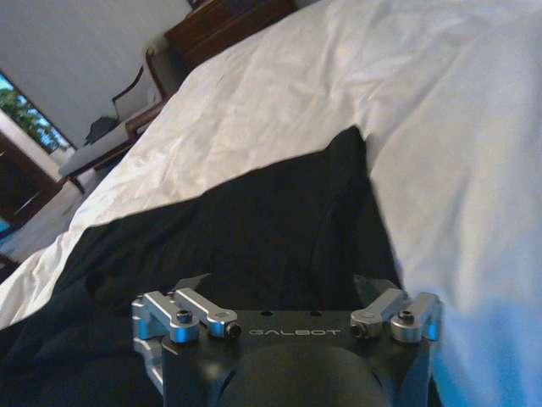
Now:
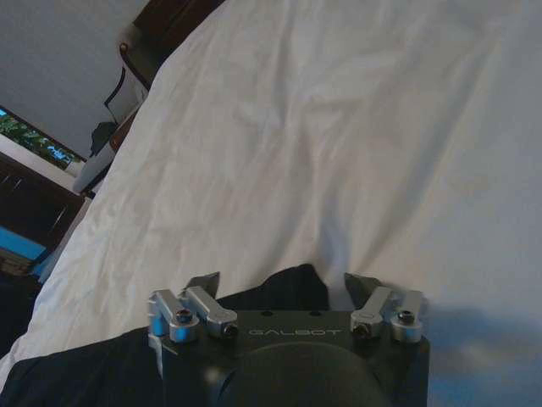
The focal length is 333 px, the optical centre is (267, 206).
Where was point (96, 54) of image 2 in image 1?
[117, 53]
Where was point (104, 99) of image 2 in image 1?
[113, 95]
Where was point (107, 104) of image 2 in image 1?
[114, 100]
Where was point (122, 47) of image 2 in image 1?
[149, 51]
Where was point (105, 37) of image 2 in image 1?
[131, 41]
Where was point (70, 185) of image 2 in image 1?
[52, 170]
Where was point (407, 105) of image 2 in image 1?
[416, 73]
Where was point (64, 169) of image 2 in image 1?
[49, 154]
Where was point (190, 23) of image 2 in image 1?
[215, 47]
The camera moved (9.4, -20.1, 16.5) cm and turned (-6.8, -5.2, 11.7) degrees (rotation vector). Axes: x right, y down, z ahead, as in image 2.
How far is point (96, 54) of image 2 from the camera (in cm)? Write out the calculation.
Match in image 1: (117, 53)
Lens distortion: small
Without the rotation = (117, 53) rotated by (6.8, 5.2, -11.7) degrees = (113, 42)
Parallax in x = 113 - 96 = 17 px
Pixels from centre = 113 - 267 = -154 px
Depth = (focal length × move right - pixels from centre × move ahead) / parallax = (333 × 9.4 - (-154) × 16.5) / 17 = (3130.2 - (-2541)) / 17 = 5671.2 / 17 = 333.6 cm
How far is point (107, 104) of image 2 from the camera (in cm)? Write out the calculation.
Match in image 1: (114, 100)
Lens distortion: small
Without the rotation = (114, 100) rotated by (6.8, 5.2, -11.7) degrees = (122, 91)
Parallax in x = 122 - 107 = 15 px
Pixels from centre = 122 - 267 = -145 px
Depth = (focal length × move right - pixels from centre × move ahead) / parallax = (333 × 9.4 - (-145) × 16.5) / 15 = (3130.2 - (-2392.5)) / 15 = 5522.7 / 15 = 368.2 cm
